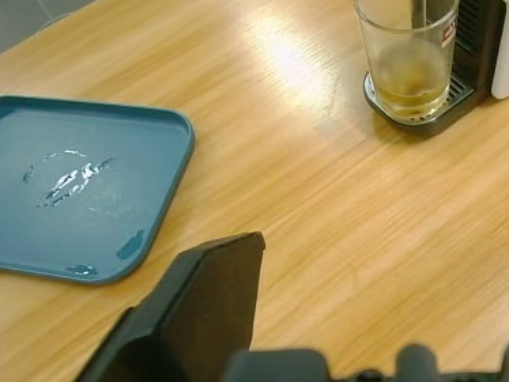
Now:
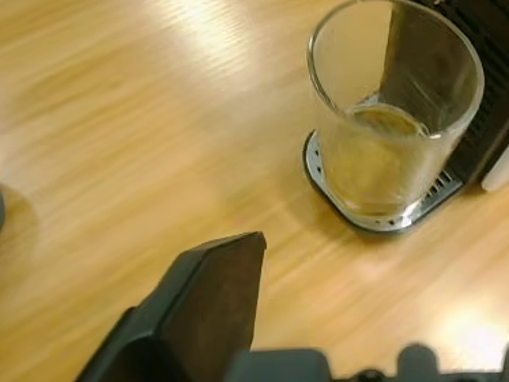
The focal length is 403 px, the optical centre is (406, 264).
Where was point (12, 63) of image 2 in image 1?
[190, 62]
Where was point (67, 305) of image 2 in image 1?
[231, 188]
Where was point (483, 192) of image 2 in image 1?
[496, 101]
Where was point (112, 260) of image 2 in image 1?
[254, 163]
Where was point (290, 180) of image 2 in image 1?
[358, 106]
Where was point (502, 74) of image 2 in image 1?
out of view
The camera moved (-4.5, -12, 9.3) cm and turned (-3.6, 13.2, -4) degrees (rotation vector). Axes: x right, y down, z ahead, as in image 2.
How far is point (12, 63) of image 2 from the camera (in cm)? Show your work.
In image 1: (190, 62)
Lens distortion: too large to triangulate
Depth ≈ 24.1 cm
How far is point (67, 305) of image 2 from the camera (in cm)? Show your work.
In image 1: (231, 188)
Lens distortion: small
With the camera's turn undone = (231, 188) rotated by (3.6, -13.2, 4) degrees = (110, 131)
Parallax in y = 131 - 305 = -174 px
Pixels from centre = 131 - 264 = -133 px
Depth = (focal length × move down - pixels from centre × move ahead) / parallax = (403 × (-12) - (-133) × 9.3) / (-174) = (-4836 - (-1236.9)) / (-174) = -3599.1 / (-174) = 20.7 cm
